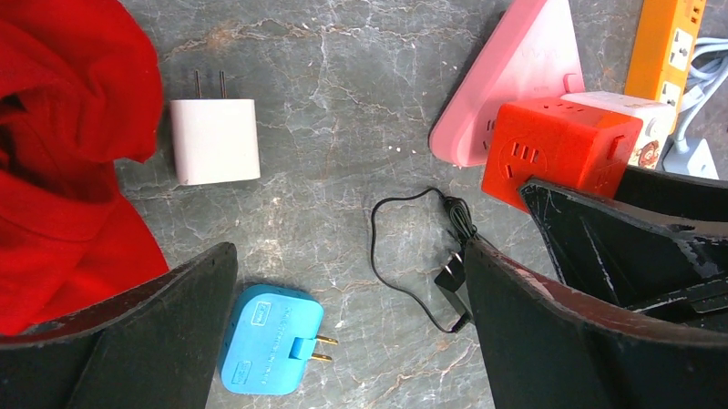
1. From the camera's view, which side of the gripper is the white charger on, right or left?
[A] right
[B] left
B
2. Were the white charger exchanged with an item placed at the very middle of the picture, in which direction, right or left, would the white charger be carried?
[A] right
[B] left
A
